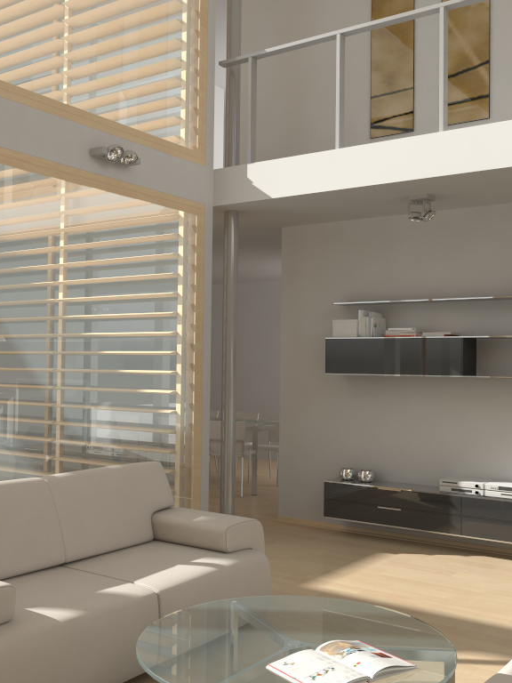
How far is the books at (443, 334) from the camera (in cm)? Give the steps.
Opposite edges: (422, 334), (459, 334)
True span ≈ 29.5 cm
Span in the image = 459 − 422 = 37 px
Focal length ≈ 790 px
Depth = focal length × true span ÷ span in the image = 790 × 29.5 ÷ 37 = 629.9 cm
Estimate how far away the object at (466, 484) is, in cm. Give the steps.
Opposite edges: (439, 484), (485, 486)
True span ≈ 35.5 cm
Span in the image = √((485 − 439)² + (486 − 484)²) = 46 px
Depth = focal length × true span ÷ span in the image = 790 × 35.5 ÷ 46 = 609.7 cm
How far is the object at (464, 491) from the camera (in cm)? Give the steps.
Opposite edges: (439, 486), (484, 492)
True span ≈ 35.0 cm
Span in the image = √((484 − 439)² + (492 − 486)²) = 45 px
Depth = focal length × true span ÷ span in the image = 790 × 35.0 ÷ 45 = 614.4 cm
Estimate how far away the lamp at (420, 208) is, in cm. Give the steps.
Opposite edges: (408, 212), (435, 212)
True span ≈ 20.5 cm
Span in the image = 435 − 408 = 27 px
Depth = focal length × true span ÷ span in the image = 790 × 20.5 ÷ 27 = 599.8 cm
